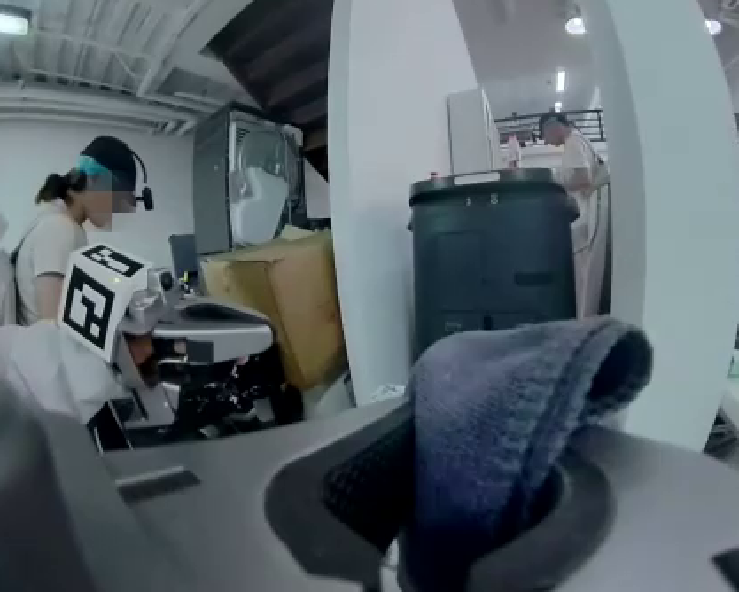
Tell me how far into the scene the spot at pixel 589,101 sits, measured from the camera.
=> 128.1 inches
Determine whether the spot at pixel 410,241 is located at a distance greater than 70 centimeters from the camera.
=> Yes
